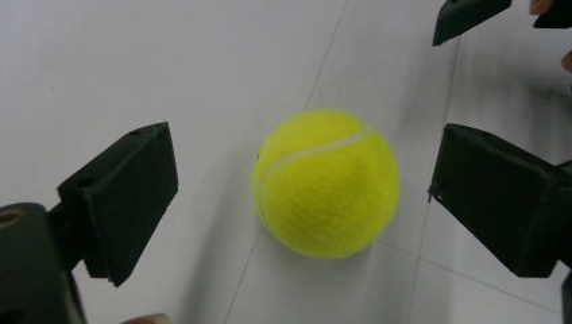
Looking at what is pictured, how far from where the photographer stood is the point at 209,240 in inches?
5.96

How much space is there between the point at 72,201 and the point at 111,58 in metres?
0.146

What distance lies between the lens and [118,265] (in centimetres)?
6.7

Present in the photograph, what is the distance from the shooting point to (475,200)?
7.6 cm

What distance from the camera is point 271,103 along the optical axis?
184mm

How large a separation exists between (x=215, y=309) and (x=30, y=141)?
0.421 ft

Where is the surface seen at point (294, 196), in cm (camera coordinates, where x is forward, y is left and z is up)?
(10.8, -0.3, -1.3)

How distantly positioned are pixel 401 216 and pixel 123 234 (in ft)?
0.501

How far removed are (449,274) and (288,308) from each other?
9.7 centimetres

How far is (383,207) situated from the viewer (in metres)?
0.114

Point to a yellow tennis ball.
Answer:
[325,182]

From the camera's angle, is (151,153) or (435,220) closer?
(151,153)

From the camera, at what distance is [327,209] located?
0.349ft

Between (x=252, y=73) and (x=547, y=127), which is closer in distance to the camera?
(x=252, y=73)

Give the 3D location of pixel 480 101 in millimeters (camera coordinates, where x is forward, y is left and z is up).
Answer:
(215, -144, 45)

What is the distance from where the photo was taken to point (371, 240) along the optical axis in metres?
0.121

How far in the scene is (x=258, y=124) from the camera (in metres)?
0.178

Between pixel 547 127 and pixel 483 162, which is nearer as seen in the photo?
pixel 483 162
